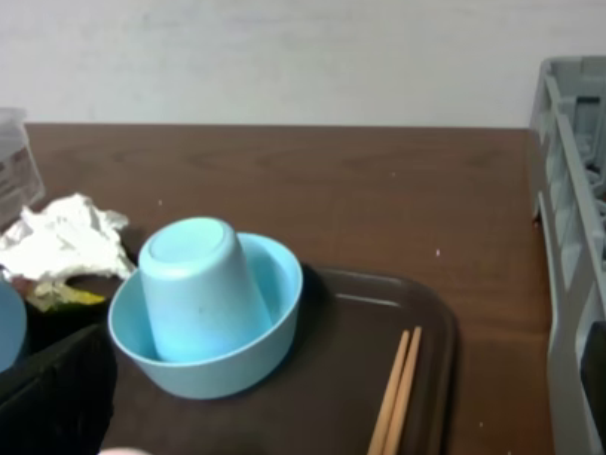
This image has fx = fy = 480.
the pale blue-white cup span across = 6.0 cm
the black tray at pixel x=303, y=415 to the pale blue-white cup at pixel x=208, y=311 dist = 8.1 cm
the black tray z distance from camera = 27.4 cm
